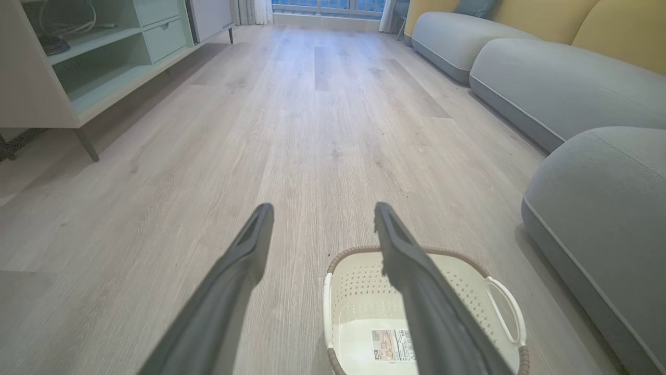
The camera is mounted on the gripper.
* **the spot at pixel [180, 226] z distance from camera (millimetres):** 699
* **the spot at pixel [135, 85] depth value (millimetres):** 1005
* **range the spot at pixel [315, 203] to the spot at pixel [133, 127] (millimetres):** 912
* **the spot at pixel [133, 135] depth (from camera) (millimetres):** 1045
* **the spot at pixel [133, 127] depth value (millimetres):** 1091
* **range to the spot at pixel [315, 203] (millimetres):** 804
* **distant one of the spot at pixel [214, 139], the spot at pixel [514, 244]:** spot at pixel [214, 139]
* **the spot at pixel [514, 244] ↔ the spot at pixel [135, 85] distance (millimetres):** 1469
